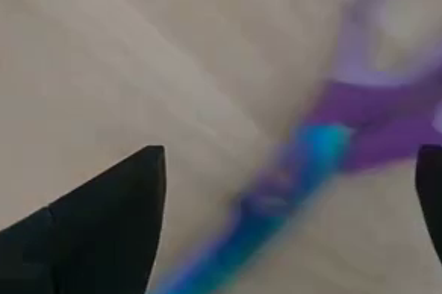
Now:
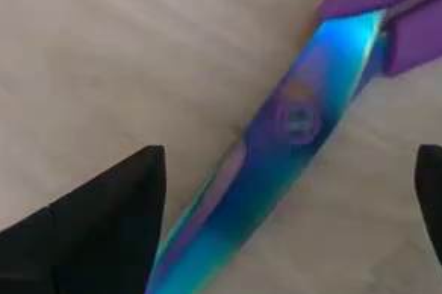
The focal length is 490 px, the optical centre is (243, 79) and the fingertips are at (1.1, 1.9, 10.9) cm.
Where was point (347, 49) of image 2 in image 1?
[322, 143]
